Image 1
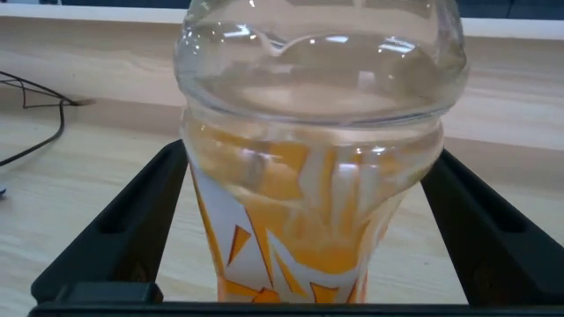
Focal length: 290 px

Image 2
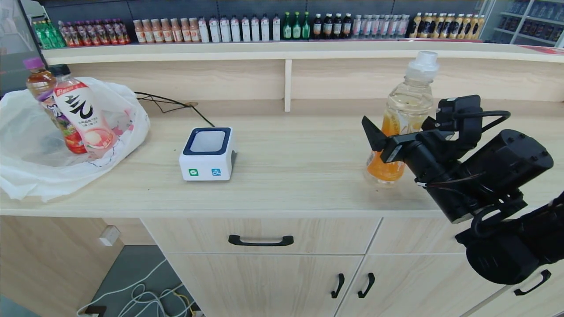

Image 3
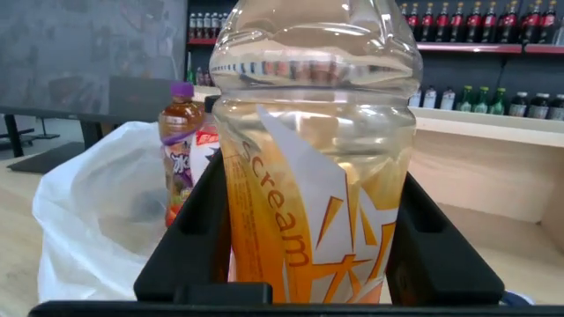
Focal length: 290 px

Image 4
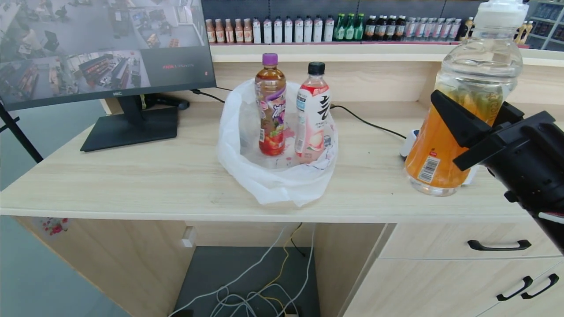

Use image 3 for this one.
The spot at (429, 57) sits 181.6 centimetres from the camera.
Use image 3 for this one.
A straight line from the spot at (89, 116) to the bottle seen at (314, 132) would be 72.4 centimetres long.
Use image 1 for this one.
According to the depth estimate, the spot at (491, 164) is 39.2 centimetres from the camera.
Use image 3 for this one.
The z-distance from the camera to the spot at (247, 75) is 8.1 centimetres.
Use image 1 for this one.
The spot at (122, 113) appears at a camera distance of 54.2 centimetres.
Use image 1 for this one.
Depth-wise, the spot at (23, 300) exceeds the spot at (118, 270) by 13.4 centimetres.
